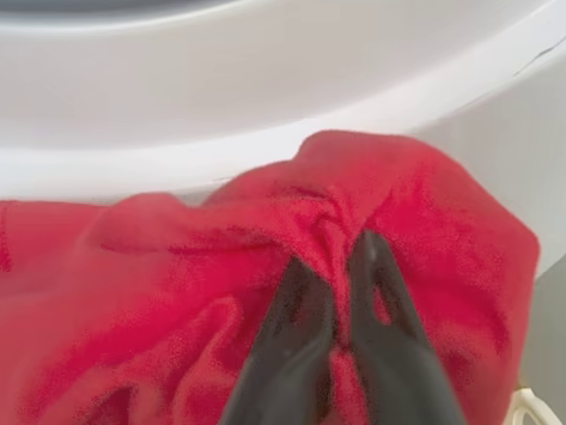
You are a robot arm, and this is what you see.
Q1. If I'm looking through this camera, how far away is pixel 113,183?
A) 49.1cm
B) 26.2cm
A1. B)

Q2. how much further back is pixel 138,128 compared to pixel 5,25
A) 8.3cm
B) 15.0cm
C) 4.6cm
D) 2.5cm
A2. C)

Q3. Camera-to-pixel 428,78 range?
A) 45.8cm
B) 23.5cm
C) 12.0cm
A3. B)

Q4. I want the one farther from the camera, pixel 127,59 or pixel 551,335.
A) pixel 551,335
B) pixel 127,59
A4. A)

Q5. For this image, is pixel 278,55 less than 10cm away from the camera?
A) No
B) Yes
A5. A)

